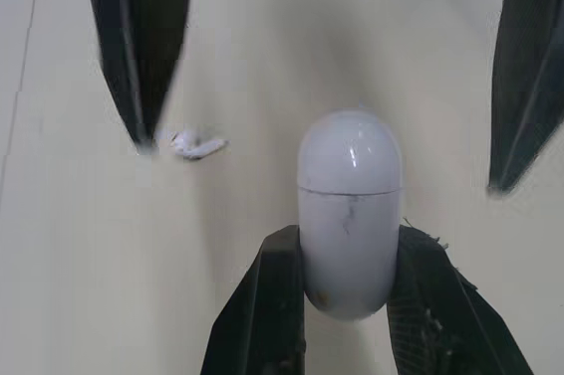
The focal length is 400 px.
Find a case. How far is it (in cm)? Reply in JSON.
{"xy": [349, 212], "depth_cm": 7.2}
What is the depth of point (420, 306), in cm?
6.5
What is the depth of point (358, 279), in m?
0.074
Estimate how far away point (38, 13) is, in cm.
30.8
